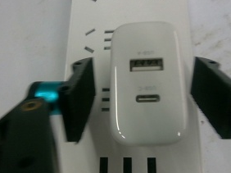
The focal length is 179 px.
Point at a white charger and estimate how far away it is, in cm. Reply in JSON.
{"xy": [148, 84], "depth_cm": 9.4}
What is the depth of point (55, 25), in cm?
16.7
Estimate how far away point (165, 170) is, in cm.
10.0
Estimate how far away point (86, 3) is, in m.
0.135
